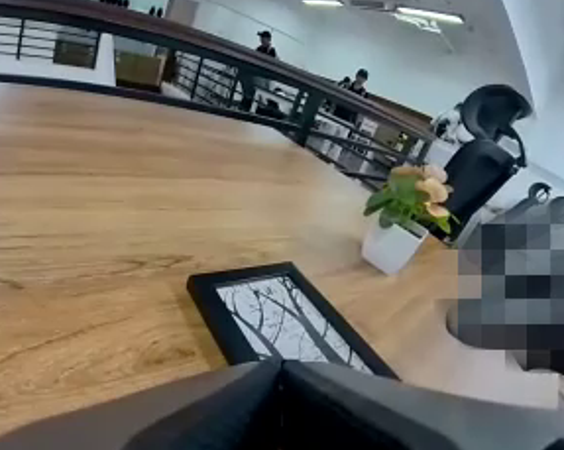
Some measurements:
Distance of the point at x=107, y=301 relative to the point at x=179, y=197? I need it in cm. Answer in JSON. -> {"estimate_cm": 18.6}
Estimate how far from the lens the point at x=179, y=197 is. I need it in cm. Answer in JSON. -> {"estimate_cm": 35.1}
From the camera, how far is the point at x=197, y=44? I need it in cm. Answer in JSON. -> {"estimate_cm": 78.7}
